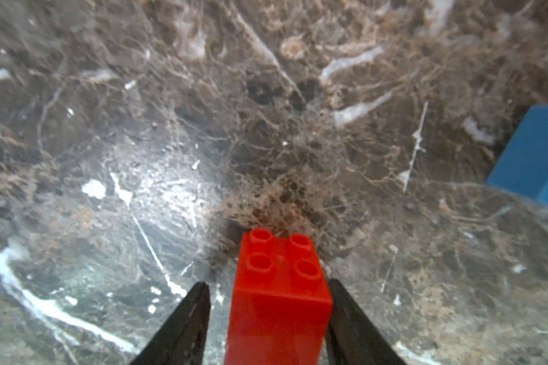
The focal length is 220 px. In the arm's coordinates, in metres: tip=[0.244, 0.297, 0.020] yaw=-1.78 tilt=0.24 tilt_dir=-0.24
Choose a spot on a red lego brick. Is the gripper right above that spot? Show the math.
Red lego brick: pixel (280, 288)
Going straight down, the gripper lands at: (268, 292)
Error right in the picture: about 0.003 m
Error up in the picture: about 0.018 m
Picture right, in the arm's axes = (cos(yaw), sin(yaw)) = (cos(-1.78), sin(-1.78)) = (-0.208, -0.978)
Picture up, in the arm's axes = (-sin(yaw), cos(yaw)) = (0.978, -0.208)
Move = error right * picture right + error up * picture up = 0.003 * (-0.208, -0.978) + 0.018 * (0.978, -0.208) = (0.017, -0.007) m
New position = tip + move = (0.244, 0.297) + (0.017, -0.007) = (0.261, 0.290) m
Length of the move = sqrt(0.017^2 + (-0.007)^2) = 0.018 m
Lined up (within 0.02 m)? 0.018 < 0.02, so yes
